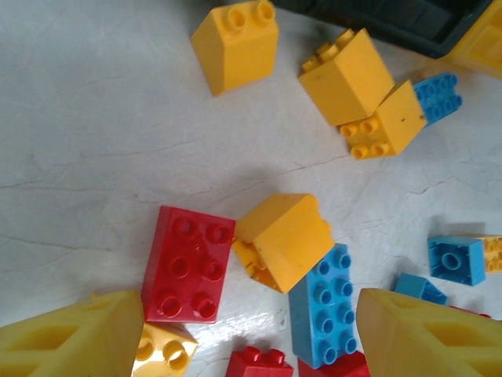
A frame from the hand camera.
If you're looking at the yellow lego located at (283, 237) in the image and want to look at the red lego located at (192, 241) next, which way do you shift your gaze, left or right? left
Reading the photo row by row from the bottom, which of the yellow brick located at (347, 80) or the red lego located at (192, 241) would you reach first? the red lego
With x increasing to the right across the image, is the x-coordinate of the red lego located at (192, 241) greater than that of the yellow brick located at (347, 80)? no
